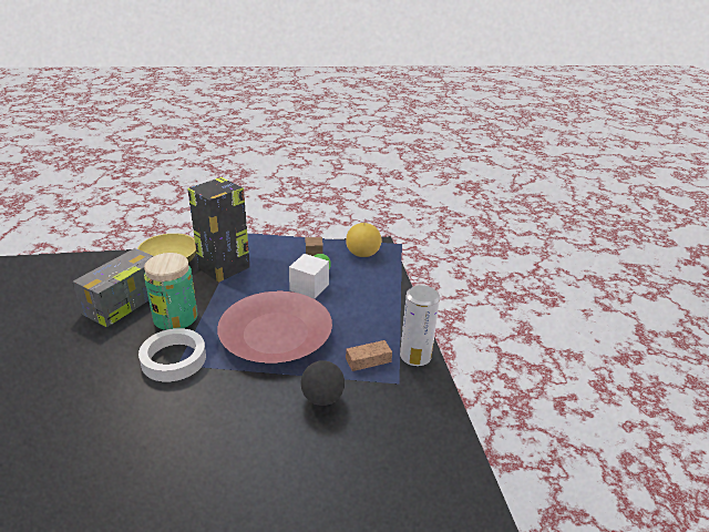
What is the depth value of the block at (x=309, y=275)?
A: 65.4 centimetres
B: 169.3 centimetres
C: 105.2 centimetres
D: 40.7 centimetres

C

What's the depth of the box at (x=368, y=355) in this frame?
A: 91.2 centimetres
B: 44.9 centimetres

A

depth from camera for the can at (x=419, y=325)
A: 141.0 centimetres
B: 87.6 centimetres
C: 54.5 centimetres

B

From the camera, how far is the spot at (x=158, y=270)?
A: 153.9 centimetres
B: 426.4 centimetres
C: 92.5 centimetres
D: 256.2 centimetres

C

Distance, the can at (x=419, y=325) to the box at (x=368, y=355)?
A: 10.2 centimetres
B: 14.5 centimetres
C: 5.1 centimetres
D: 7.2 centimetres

A

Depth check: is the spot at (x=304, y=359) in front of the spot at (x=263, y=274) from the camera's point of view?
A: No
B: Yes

B

